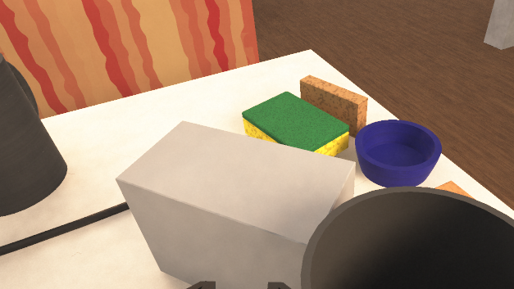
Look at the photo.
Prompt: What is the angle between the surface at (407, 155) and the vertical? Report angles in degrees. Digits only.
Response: 90

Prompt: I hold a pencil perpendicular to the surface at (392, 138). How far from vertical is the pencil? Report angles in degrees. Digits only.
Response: 75

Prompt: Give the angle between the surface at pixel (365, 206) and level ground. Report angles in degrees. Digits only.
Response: 90

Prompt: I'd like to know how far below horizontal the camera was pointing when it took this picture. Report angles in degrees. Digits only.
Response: 37

